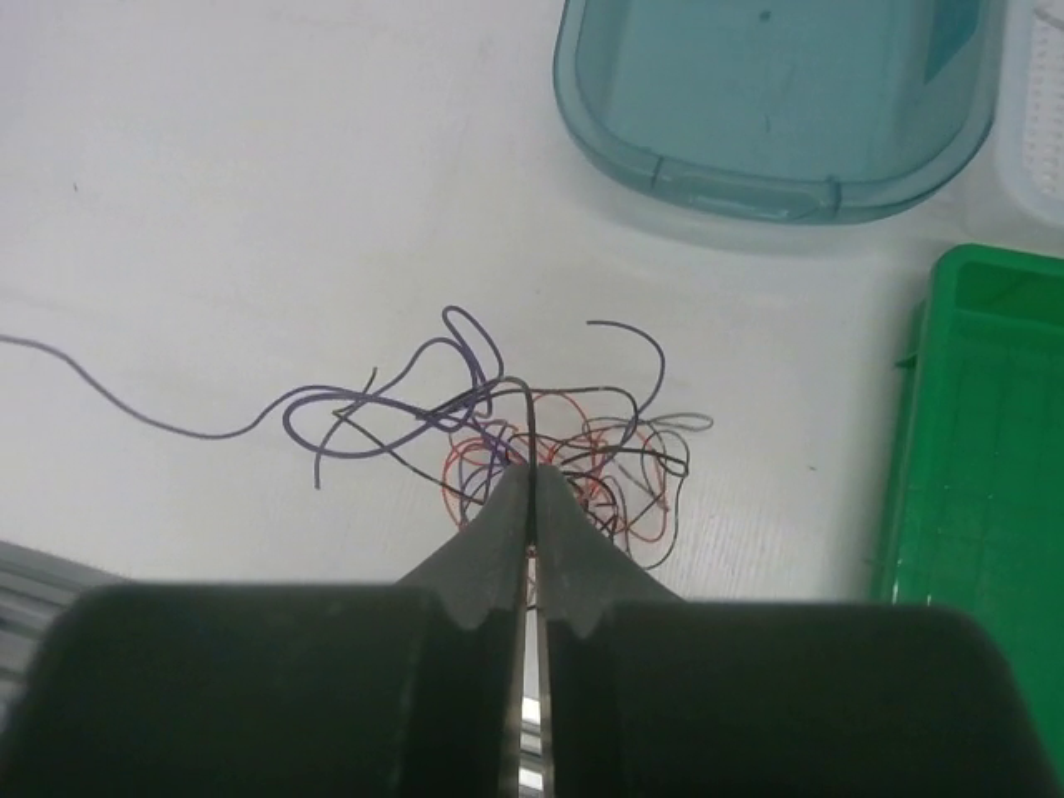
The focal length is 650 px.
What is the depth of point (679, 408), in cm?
43.7
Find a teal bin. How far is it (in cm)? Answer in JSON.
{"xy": [767, 108], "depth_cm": 46.8}
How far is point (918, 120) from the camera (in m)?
0.42
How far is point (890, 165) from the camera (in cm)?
42.5
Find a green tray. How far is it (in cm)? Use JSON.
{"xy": [973, 524], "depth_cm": 40.3}
